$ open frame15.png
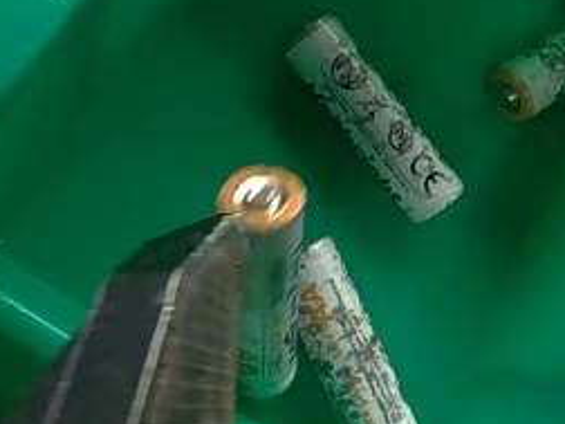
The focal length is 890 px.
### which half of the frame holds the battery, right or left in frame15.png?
Right

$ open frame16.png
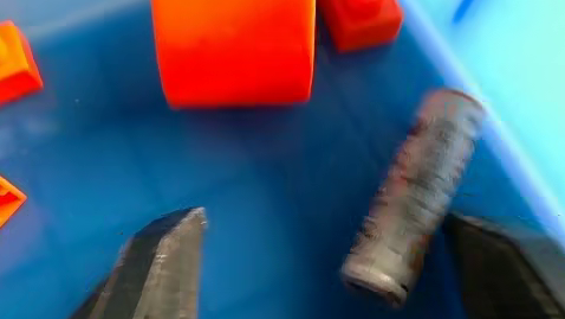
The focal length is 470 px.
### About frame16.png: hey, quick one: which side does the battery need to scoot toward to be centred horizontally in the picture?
Left

